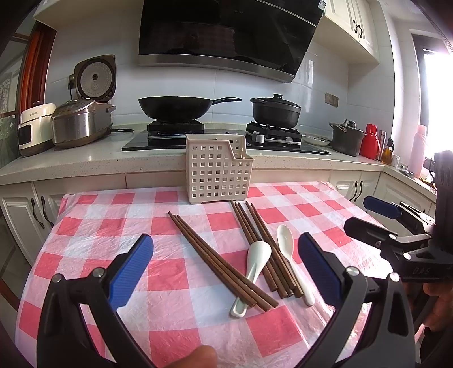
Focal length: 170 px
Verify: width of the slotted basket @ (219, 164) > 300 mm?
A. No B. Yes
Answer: A
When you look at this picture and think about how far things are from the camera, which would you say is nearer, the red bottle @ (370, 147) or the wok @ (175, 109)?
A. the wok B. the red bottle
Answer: A
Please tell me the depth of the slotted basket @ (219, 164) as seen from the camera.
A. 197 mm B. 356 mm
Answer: B
